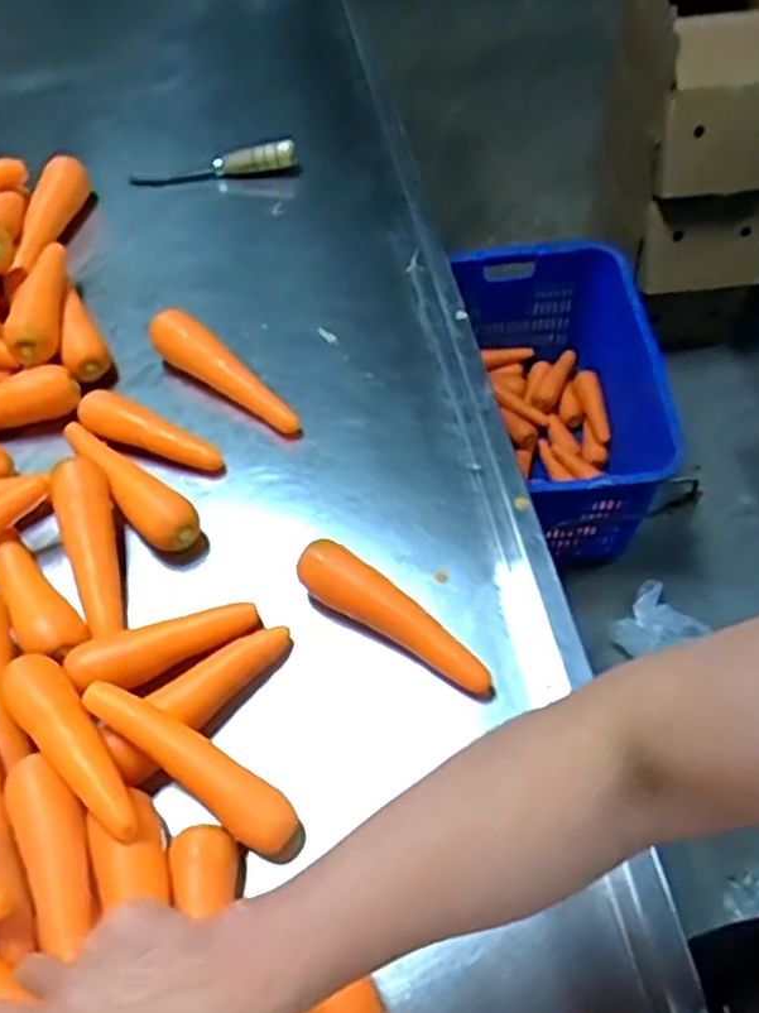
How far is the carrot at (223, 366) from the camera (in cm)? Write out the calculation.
Opposite edges: (150, 320), (301, 426)
True size ≈ 17.2 cm
Size in pixels = sqrt((301 - 150)^2 + (426 - 320)^2) = 184 px
Focal length ≈ 810 px
Distance = focal length * true size / size in pixels = 810 * 17.2 / 184 = 75.7 cm
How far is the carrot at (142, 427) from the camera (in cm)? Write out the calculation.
Opposite edges: (80, 402), (224, 470)
True size ≈ 14.4 cm
Size in pixels = sqrt((224 - 80)^2 + (470 - 402)^2) = 159 px
Distance = focal length * true size / size in pixels = 810 * 14.4 / 159 = 73.4 cm
